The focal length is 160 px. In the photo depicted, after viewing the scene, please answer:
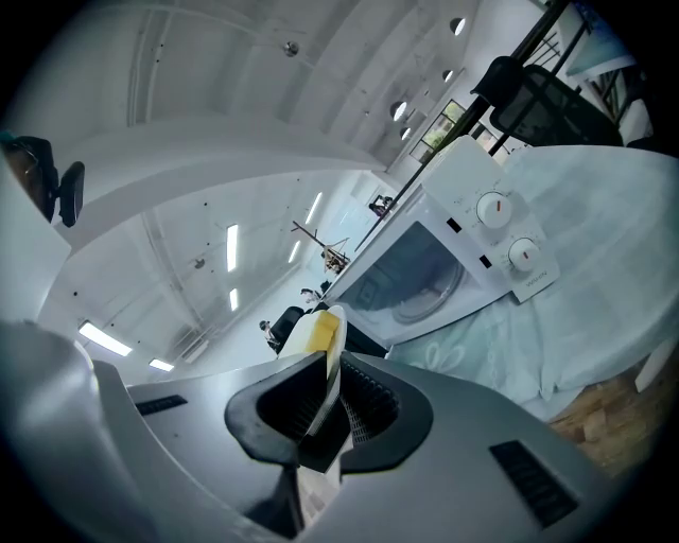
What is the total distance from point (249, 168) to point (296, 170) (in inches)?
28.41

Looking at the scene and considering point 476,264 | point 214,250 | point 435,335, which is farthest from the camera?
point 214,250

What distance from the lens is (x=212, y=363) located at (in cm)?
355.3

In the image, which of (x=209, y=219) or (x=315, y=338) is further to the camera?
(x=209, y=219)

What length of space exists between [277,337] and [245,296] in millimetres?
4438

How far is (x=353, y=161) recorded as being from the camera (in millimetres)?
3002

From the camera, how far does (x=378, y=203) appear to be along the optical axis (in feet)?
16.14

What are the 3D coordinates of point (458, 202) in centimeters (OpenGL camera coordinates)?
(13.8, 7.9, -15.0)

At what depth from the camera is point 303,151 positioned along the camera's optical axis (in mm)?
1730

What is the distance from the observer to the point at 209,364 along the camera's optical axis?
11.536 ft

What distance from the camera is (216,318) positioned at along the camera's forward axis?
4.13 metres

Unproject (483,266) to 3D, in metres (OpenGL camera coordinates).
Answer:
(0.224, 0.007, -0.197)

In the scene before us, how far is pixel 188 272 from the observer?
2.61 metres

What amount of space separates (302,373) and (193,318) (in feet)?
16.47

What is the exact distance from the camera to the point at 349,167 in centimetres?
301.0

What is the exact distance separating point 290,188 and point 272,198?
611 millimetres

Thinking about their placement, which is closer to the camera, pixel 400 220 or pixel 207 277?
pixel 400 220

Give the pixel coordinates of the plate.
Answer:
[338,331]
